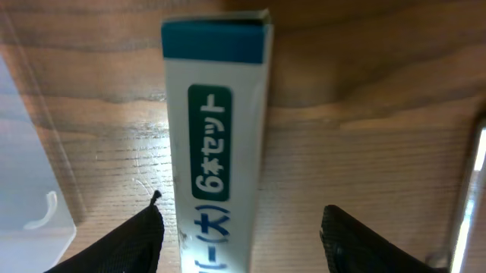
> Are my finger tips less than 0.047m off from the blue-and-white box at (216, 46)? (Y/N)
N
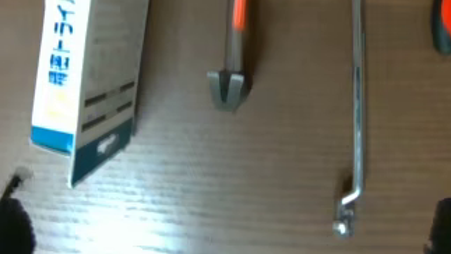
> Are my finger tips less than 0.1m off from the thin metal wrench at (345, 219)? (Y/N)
N
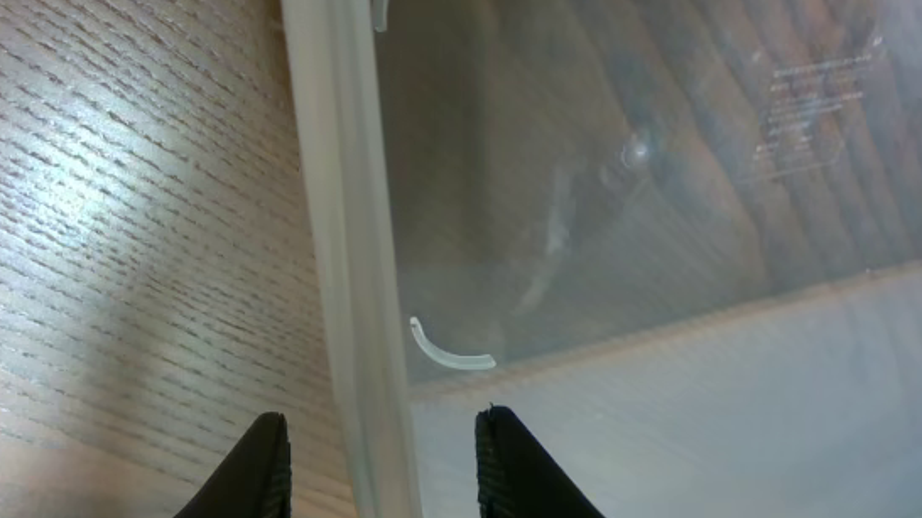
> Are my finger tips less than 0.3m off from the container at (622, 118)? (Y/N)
Y
